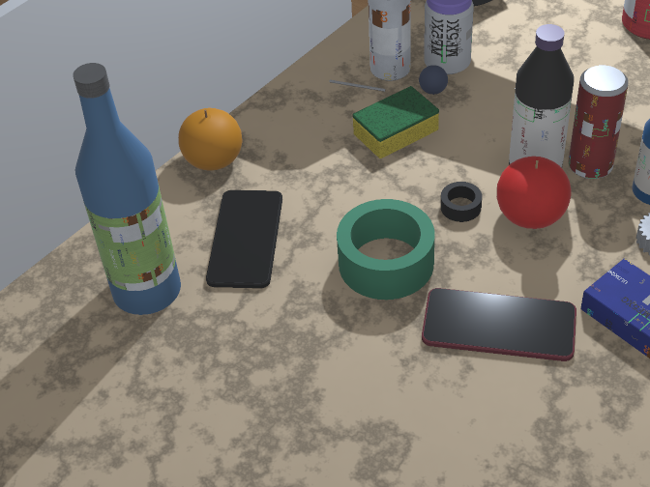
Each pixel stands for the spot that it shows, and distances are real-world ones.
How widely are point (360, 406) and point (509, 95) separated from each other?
1.681 feet

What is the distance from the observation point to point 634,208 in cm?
128.7

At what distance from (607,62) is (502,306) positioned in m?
0.454

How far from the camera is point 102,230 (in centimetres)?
113.0

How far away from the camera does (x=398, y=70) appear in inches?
57.11

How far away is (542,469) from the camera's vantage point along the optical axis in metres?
1.062

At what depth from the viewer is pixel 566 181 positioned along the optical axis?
1236 millimetres

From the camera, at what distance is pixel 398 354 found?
116.4cm

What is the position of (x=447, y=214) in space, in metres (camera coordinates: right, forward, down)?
(0.141, 1.288, -0.034)

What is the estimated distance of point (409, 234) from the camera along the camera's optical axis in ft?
4.117

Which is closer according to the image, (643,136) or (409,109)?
(643,136)

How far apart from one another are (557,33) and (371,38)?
0.305m

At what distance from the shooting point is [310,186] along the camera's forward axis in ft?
4.398

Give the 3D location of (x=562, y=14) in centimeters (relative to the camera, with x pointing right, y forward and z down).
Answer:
(32.8, 154.4, -31.6)

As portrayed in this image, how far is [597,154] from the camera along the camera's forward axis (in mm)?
1289

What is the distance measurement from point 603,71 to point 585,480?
0.465 metres

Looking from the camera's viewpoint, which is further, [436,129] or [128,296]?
[436,129]

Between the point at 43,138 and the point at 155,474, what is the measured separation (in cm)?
64.9

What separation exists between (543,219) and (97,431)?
1.723 ft

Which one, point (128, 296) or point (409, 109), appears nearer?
point (128, 296)

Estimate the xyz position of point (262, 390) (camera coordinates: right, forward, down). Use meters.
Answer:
(-0.063, 1.143, 0.150)
